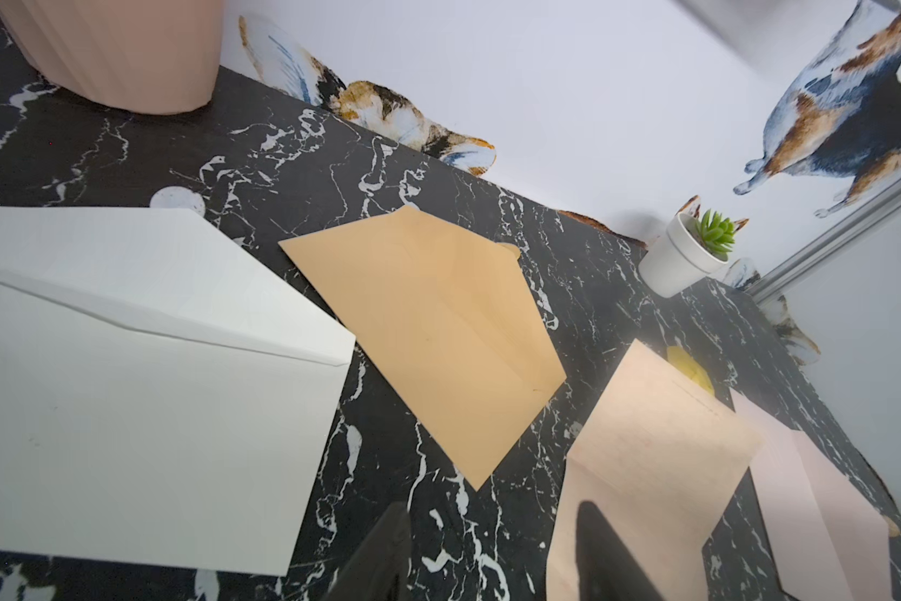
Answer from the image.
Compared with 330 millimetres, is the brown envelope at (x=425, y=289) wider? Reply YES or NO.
NO.
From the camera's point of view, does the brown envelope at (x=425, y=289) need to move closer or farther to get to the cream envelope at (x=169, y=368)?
closer
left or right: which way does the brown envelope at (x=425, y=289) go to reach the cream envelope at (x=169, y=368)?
left
